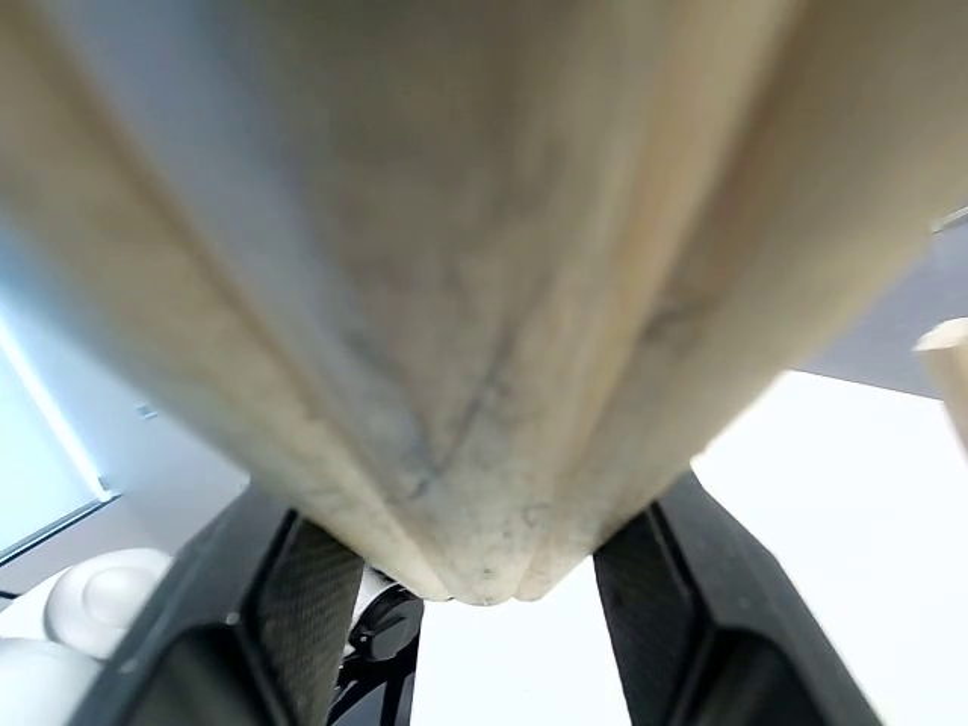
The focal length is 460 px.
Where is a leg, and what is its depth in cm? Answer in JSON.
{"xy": [456, 274], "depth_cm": 4.1}
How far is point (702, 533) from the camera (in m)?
0.062
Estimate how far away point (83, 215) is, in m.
0.037
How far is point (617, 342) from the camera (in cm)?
4.7
